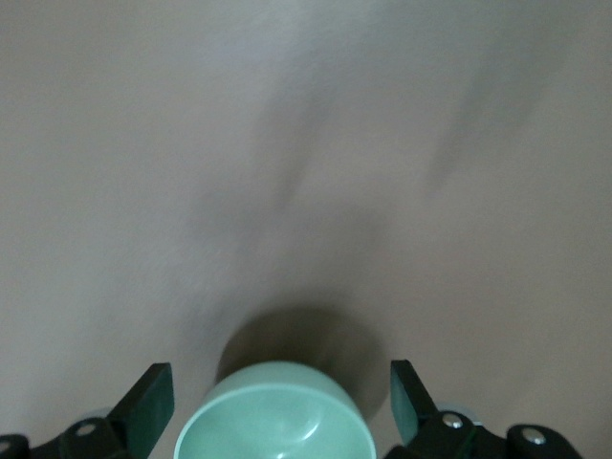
1. camera to point (x=22, y=255) distance pls
Answer in mm.
248 millimetres
2. Point (x=463, y=270) is how far from the camera (mm)?
265 millimetres
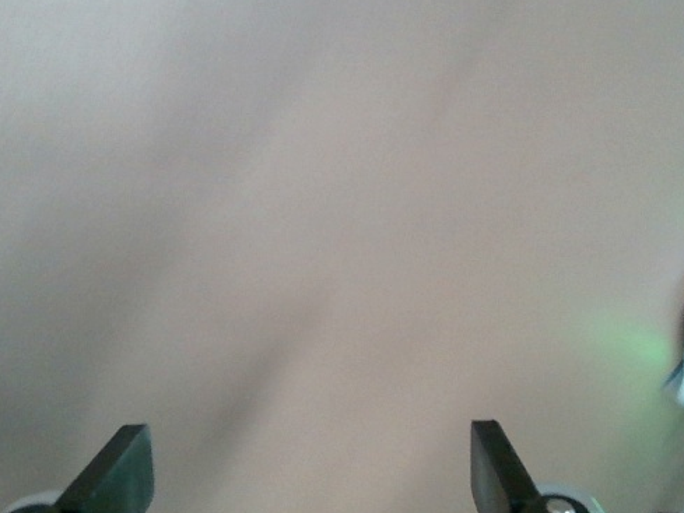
3. camera to point (x=9, y=470) distance pls
Answer in mm.
254 millimetres
4. Point (x=469, y=220) is how far from the camera (mm)?
329 millimetres
